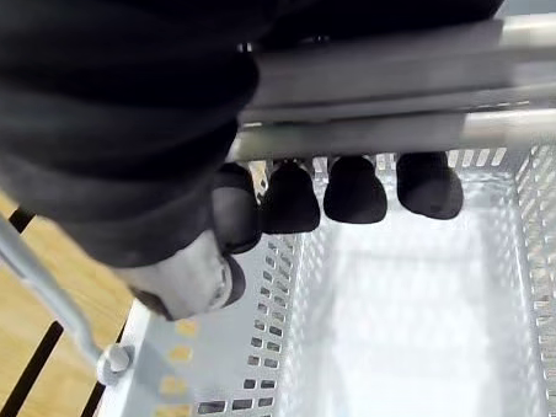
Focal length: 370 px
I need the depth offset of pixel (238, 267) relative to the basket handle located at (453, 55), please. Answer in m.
Subtracting the depth of the basket handle located at (453, 55) from that of pixel (238, 267) gives 0.042 m.
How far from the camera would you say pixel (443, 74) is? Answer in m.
The camera is separated from pixel (443, 74) by 0.067 m.
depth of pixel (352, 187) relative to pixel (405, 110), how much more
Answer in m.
Behind pixel (405, 110), at a greater camera distance, sits pixel (352, 187), by 0.045 m.
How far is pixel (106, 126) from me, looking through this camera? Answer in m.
Seen from the camera, pixel (106, 126) lies at a depth of 0.047 m.
